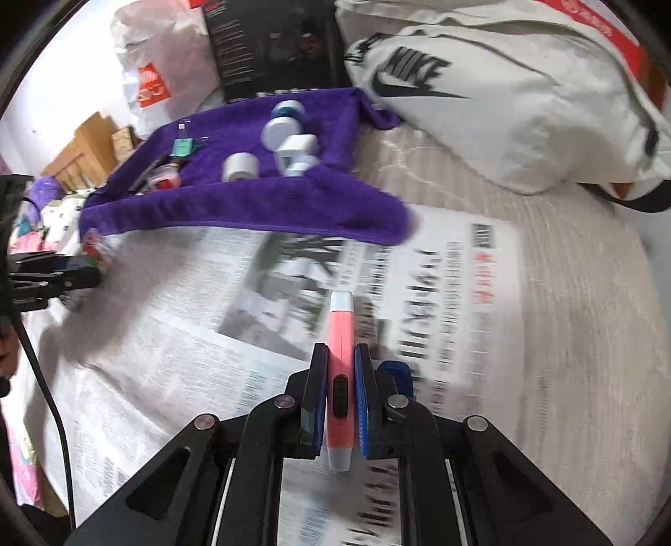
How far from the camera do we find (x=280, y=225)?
0.562ft

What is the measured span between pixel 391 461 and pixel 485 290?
0.342ft

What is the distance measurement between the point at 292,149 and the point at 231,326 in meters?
0.14

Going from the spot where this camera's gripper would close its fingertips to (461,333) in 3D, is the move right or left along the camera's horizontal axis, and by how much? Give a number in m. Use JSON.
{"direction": "right", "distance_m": 0.062}

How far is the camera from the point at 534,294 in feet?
0.45

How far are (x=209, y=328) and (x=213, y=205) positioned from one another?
0.09m

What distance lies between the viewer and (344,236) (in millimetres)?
166

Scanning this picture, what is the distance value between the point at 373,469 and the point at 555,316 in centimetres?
14.6

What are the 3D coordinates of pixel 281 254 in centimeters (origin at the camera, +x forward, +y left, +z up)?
(16.7, 3.9, 2.1)

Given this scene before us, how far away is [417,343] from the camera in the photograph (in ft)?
0.42

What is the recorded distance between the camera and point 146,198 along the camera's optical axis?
0.560 feet

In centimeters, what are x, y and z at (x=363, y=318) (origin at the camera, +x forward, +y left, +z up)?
(13.8, -1.2, -1.7)

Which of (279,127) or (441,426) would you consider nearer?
(441,426)

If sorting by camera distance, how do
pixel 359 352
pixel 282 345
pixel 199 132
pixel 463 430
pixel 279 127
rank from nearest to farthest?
pixel 463 430
pixel 359 352
pixel 282 345
pixel 279 127
pixel 199 132

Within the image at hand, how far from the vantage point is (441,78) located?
0.538 ft

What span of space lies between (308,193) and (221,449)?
0.14 metres

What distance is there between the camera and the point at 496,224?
0.495ft

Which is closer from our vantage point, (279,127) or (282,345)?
(282,345)

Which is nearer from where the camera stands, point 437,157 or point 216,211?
point 216,211

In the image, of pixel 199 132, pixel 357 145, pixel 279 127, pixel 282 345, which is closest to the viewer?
pixel 282 345

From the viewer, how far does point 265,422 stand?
0.07 m

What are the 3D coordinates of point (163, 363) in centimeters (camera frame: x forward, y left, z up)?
(13.0, 11.2, -4.9)

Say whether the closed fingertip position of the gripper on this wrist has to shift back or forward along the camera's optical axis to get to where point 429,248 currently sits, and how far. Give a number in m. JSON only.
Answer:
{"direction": "forward", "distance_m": 0.024}

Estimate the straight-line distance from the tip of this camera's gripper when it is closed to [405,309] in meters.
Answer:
0.04

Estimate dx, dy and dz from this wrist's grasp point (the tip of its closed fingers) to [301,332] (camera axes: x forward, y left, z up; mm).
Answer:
(9, 23, 11)

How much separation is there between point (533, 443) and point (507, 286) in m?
0.09

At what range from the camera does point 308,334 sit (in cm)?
13.7
